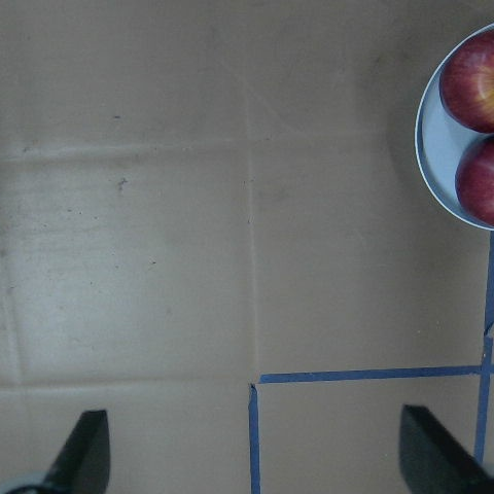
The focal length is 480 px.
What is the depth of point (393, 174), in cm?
44.0
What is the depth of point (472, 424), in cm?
49.4
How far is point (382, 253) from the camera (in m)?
0.456
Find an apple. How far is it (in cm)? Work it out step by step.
Location: (492, 76)
Edges: (491, 30), (491, 132)
Apparent span = 132 - 30 = 102 px
True span ≈ 7.6 cm
Depth = focal length × true span / apparent span = 480 × 7.6 / 102 = 35.8 cm
